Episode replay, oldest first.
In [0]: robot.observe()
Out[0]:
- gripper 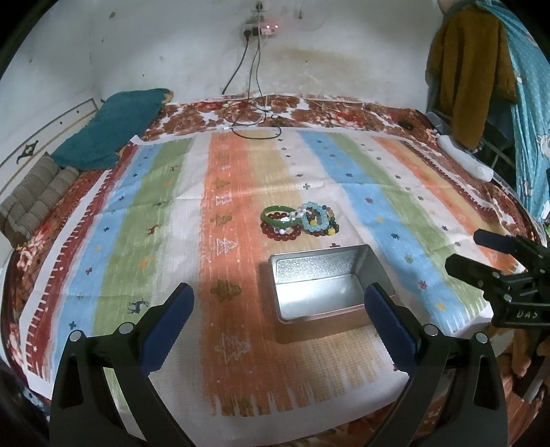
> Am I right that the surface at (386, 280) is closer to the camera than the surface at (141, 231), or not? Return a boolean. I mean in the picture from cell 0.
True
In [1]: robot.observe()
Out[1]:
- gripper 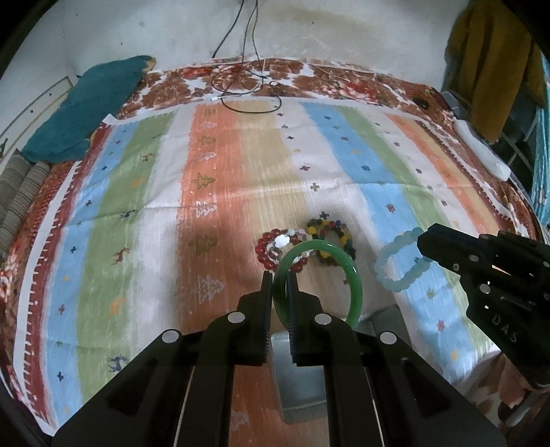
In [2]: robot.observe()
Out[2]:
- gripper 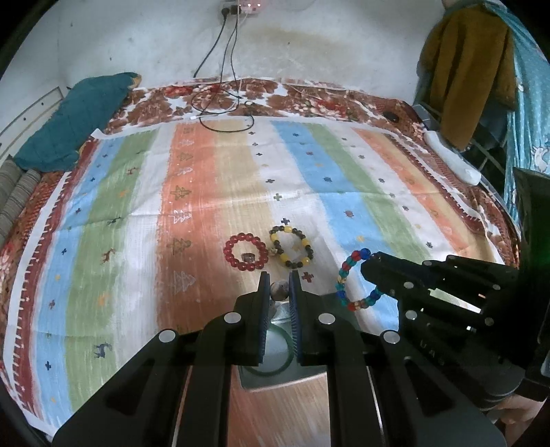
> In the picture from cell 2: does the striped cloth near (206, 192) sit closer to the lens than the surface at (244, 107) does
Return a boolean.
True
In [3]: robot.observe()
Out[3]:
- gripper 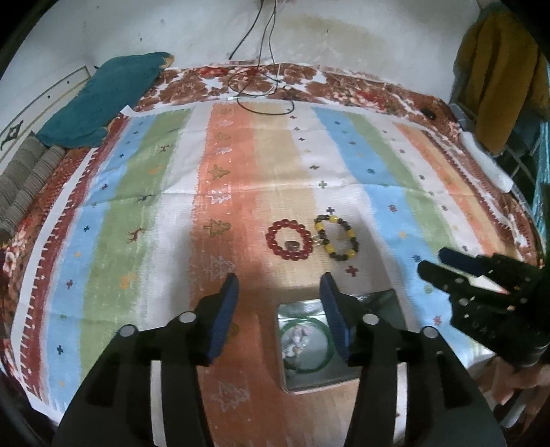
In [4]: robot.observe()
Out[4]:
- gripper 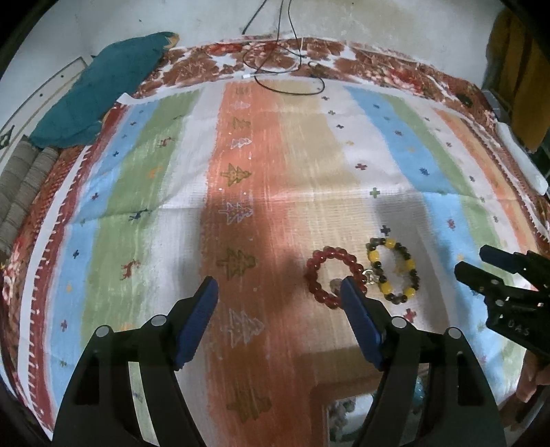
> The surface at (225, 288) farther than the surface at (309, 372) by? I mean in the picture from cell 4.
1.5 inches.
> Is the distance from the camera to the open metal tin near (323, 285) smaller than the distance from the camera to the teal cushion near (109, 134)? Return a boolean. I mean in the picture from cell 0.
True
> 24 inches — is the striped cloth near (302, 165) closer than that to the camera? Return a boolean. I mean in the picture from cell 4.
True
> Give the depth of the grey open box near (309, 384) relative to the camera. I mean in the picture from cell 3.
7.7 inches.
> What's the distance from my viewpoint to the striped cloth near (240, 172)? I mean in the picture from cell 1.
14.8 inches.
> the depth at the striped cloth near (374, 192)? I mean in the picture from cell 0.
19.2 inches.
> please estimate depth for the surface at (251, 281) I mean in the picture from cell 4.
8.4 inches.
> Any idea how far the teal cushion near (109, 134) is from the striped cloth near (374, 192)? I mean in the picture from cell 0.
36.3 inches.
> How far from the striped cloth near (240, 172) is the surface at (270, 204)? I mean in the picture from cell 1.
3.6 inches.
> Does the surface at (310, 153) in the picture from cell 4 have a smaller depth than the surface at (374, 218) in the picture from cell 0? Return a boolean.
True
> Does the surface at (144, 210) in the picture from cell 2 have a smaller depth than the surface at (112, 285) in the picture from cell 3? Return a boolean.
False
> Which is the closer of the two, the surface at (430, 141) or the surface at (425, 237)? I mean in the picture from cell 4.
The surface at (425, 237).
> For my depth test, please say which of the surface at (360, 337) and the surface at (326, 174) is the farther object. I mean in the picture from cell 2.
The surface at (326, 174).
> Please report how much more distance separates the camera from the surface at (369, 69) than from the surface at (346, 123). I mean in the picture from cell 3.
8.0 inches.
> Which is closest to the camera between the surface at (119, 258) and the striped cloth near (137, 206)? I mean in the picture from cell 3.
The surface at (119, 258).
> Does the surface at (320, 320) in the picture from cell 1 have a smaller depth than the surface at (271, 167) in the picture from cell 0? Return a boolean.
True
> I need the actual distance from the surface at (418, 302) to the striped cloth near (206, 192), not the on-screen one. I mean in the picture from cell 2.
15.6 inches.
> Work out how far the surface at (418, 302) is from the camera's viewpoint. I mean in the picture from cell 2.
3.9 inches.
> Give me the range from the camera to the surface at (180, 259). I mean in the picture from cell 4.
8.6 inches.
